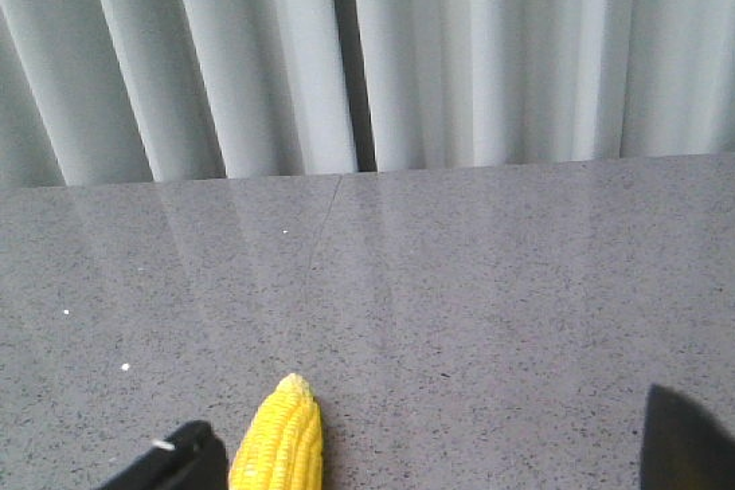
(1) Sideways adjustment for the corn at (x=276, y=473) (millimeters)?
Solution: left by 78 millimeters
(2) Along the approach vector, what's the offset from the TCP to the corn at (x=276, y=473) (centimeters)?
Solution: about 17.5 centimeters
